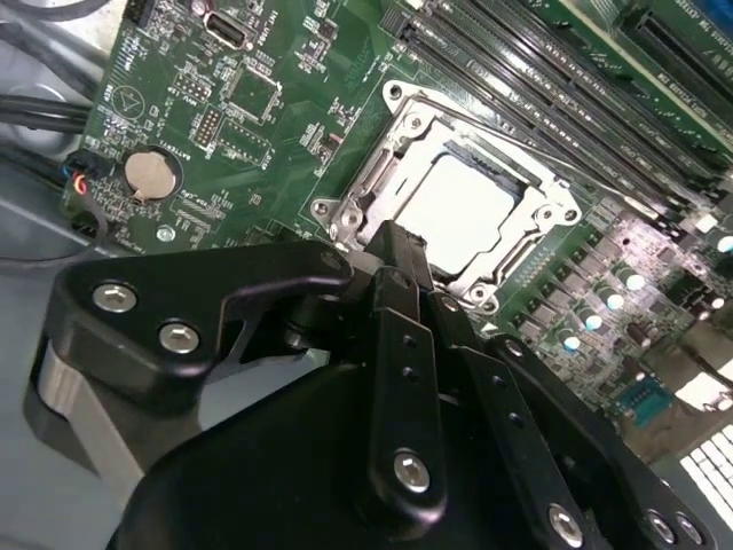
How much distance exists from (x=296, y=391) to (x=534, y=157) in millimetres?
156

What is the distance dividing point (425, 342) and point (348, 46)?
0.13 metres

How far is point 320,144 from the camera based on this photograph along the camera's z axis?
0.611 ft

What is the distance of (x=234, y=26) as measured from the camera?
0.502 feet

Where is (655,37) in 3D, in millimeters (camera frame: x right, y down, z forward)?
(106, -86, 163)

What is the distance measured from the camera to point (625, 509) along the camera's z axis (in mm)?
79

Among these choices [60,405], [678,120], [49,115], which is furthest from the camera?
[49,115]

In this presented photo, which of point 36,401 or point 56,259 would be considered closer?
point 36,401

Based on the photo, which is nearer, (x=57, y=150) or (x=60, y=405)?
(x=60, y=405)

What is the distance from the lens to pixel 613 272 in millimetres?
217

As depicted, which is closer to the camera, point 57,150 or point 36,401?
point 36,401

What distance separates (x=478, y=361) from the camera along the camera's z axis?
3.83 inches

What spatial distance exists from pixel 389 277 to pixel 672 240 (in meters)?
0.14

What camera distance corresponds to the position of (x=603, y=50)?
0.15 m

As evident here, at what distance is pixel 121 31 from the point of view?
166mm

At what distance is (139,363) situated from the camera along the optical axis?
0.06 metres

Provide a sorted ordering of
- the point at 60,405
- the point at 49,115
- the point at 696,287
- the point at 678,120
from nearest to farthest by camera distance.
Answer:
the point at 60,405, the point at 678,120, the point at 49,115, the point at 696,287

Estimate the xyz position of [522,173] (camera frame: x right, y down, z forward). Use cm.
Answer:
(6.7, -4.2, 19.3)

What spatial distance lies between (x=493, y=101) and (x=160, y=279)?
0.15 m

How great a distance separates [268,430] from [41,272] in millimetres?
153

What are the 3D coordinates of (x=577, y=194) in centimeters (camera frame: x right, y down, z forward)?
(9.4, -3.4, 19.8)

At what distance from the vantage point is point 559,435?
9.8 cm

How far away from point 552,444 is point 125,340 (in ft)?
0.29
